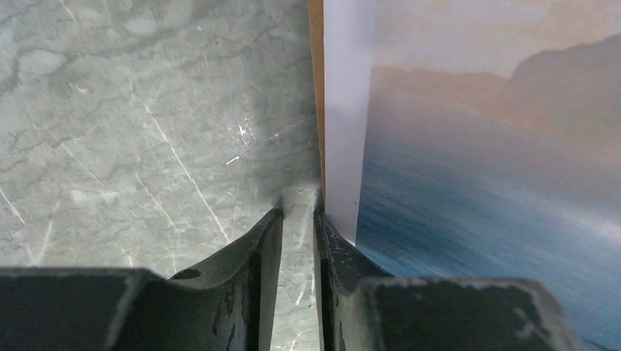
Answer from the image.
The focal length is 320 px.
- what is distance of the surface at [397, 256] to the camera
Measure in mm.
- 157 millimeters
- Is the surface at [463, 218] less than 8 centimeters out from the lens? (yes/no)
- No
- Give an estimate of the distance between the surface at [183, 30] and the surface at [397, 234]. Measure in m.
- 0.120 meters
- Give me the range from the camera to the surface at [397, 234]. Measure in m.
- 0.149 meters
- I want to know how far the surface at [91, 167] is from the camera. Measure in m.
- 0.135 meters
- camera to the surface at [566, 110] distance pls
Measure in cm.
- 10.7 centimeters
